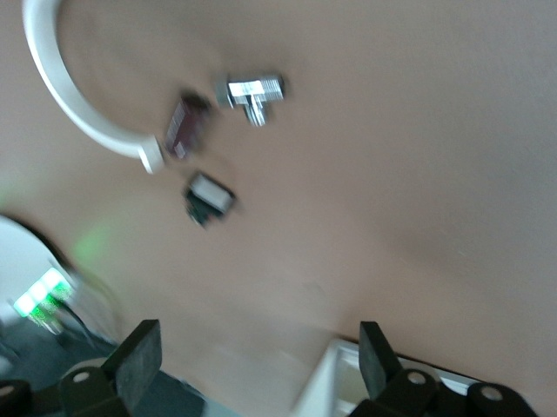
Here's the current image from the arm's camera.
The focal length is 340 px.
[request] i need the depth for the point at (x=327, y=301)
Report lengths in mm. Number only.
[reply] 457
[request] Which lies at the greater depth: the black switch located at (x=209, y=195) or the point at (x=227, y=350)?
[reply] point at (x=227, y=350)
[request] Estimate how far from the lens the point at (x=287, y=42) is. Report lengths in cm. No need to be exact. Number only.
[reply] 27
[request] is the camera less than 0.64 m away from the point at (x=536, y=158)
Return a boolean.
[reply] True
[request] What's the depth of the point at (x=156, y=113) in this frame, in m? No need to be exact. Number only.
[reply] 0.34
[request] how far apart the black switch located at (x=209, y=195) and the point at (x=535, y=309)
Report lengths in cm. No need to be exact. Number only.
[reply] 38
